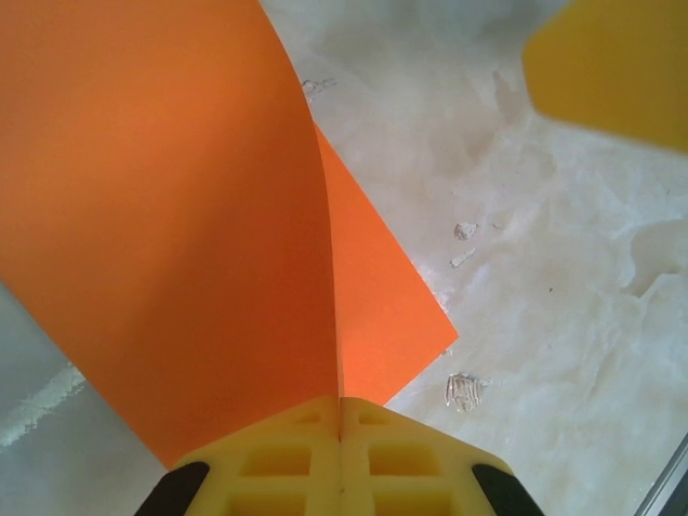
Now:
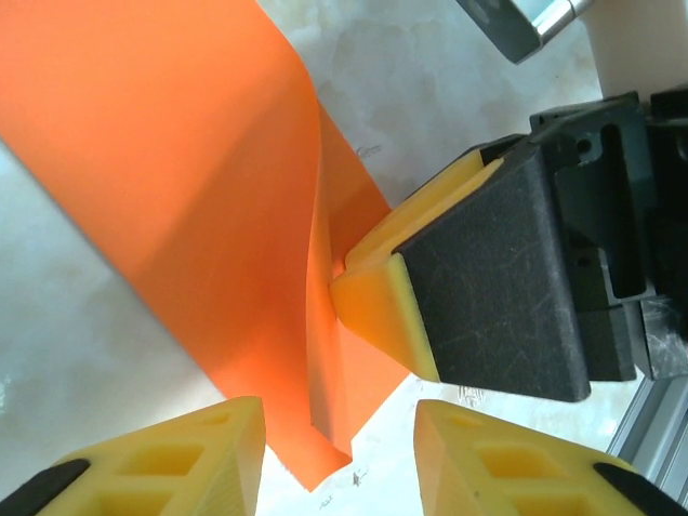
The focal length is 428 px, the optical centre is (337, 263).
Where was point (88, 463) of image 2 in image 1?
on the gripper
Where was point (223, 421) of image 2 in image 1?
on the gripper
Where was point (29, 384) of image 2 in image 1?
out of view
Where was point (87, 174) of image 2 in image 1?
out of view
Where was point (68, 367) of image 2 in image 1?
out of view
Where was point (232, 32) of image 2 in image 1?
out of view
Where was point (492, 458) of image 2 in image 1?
on the gripper
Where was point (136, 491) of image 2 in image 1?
on the gripper
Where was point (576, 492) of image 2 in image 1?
on the gripper
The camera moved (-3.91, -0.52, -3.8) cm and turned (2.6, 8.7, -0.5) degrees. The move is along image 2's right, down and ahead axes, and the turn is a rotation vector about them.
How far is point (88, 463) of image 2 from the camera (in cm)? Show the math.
Match in image 1: it moves with the camera, so can't triangulate
Depth ~ 6.3 cm
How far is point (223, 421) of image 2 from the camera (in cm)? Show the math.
Match in image 1: it moves with the camera, so can't triangulate
Depth ~ 7.9 cm
